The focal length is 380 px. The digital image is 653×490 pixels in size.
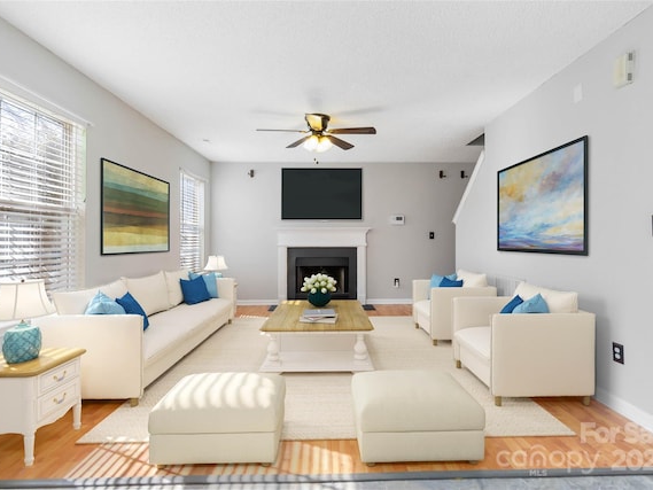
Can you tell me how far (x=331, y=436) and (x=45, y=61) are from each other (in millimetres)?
3538

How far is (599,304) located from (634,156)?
3.65 ft

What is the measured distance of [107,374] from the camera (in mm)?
2765

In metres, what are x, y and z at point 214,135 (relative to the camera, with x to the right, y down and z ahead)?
(-1.62, -1.57, 5.47)

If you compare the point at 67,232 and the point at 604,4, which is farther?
the point at 67,232

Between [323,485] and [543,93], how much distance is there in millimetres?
3835

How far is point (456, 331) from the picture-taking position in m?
3.64

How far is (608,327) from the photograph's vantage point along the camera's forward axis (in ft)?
9.12

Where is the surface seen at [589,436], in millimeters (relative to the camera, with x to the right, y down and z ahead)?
(1646, 1200, 2338)

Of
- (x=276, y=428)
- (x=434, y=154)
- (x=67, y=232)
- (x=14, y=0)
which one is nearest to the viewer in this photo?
(x=276, y=428)

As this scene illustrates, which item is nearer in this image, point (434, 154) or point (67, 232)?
point (67, 232)

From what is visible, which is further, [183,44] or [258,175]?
[258,175]

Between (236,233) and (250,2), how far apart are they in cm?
518

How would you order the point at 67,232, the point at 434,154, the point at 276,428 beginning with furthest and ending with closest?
the point at 434,154
the point at 67,232
the point at 276,428

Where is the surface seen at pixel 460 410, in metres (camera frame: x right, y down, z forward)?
(0.72, 0.88, 2.01)

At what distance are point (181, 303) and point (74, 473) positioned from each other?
294 cm

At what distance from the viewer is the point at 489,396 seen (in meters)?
2.94

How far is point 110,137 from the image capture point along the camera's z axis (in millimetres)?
3921

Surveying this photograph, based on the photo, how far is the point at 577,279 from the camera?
3.13m

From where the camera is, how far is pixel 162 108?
434 cm

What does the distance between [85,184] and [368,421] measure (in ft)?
10.6

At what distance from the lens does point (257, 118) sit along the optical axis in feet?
15.3

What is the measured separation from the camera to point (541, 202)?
142 inches
